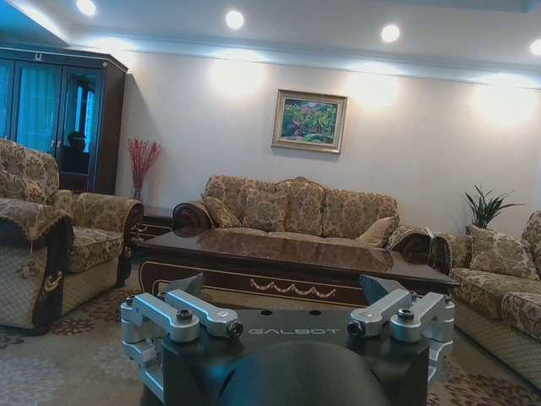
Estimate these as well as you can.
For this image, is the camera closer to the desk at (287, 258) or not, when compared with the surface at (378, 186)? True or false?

true

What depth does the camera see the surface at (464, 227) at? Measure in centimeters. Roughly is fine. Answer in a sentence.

The surface at (464, 227) has a depth from the camera of 368 cm.

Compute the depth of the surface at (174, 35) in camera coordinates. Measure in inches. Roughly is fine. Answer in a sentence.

The depth of the surface at (174, 35) is 150 in.

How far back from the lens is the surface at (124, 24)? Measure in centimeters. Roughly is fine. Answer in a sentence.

The surface at (124, 24) is at a depth of 365 cm.

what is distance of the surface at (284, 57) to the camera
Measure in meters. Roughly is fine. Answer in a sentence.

The estimated depth of the surface at (284, 57) from the camera is 3.76 m.

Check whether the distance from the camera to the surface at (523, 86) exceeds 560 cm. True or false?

false

